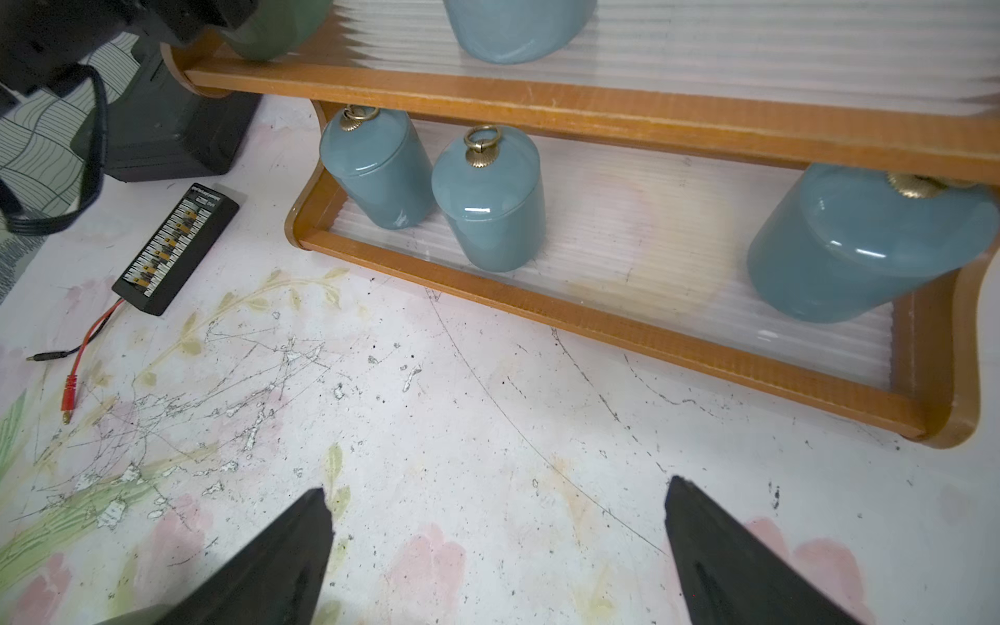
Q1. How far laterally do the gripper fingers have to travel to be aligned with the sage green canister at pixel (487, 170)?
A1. 0.7 centimetres left

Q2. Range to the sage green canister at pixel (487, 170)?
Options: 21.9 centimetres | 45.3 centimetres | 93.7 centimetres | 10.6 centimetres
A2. 21.9 centimetres

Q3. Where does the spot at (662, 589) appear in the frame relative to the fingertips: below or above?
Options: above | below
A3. below

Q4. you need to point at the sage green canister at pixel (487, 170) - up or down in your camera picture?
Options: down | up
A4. up

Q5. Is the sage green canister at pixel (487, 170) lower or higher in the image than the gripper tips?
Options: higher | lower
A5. higher

